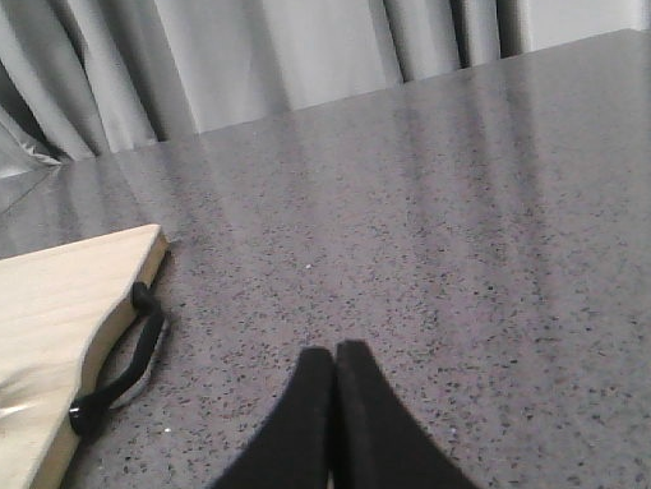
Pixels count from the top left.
From where the picture was taken, the black handle located at [143, 353] is about 30 centimetres away.
The depth of the grey speckled counter located at [501, 259] is 31 centimetres.
Between the spot at pixel [18, 65] and the spot at pixel [91, 411], the one lying at greater depth is the spot at pixel [18, 65].
The estimated distance from the black handle located at [143, 353] to the spot at pixel [432, 368] is 14 centimetres.
The spot at pixel [47, 14] lies at roughly 69 centimetres from the camera.
Checking the spot at pixel [540, 55] against the spot at pixel [432, 368], the one with less depth is the spot at pixel [432, 368].
With the spot at pixel [275, 424] set to zero depth, the spot at pixel [130, 381] sits at 20 centimetres.
